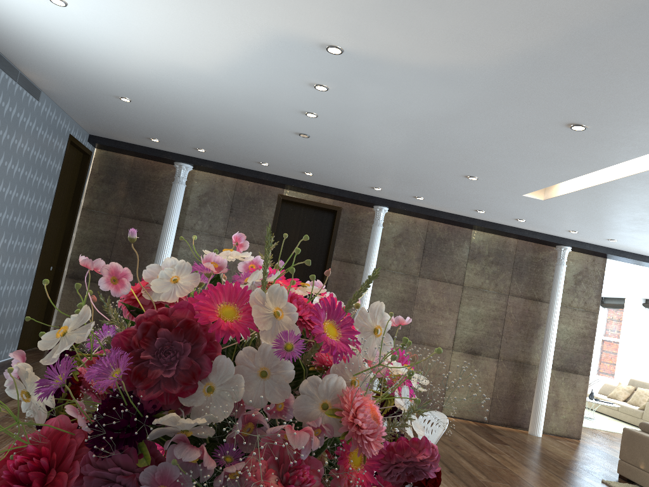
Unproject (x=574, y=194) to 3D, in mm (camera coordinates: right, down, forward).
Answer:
(2664, -523, 5987)

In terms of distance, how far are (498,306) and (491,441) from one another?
220 cm

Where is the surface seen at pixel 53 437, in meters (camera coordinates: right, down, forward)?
(-0.29, 0.20, 0.59)

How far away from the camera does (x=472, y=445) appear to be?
6.84 metres

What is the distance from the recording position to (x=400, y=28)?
3209 millimetres

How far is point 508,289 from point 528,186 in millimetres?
3146

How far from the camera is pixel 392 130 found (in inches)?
199

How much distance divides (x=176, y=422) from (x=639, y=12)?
9.63 feet

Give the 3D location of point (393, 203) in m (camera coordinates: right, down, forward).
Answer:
(1.02, -0.59, 8.23)

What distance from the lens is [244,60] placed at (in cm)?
412

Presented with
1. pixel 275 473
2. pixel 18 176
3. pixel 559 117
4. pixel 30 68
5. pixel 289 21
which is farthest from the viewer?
pixel 18 176

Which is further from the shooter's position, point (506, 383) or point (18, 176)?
point (506, 383)

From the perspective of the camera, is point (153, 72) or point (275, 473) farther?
point (153, 72)

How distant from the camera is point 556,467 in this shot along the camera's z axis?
21.5 ft

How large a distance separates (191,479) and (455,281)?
846 cm

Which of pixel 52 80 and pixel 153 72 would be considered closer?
pixel 153 72

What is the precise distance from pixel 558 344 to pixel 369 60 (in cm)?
676

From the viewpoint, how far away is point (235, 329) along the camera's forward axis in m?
0.58

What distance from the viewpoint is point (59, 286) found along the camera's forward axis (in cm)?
777

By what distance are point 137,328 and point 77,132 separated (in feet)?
24.7

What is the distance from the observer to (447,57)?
3.45 m

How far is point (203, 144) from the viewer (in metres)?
7.02

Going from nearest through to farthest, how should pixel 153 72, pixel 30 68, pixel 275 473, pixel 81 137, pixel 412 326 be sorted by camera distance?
1. pixel 275 473
2. pixel 153 72
3. pixel 30 68
4. pixel 81 137
5. pixel 412 326
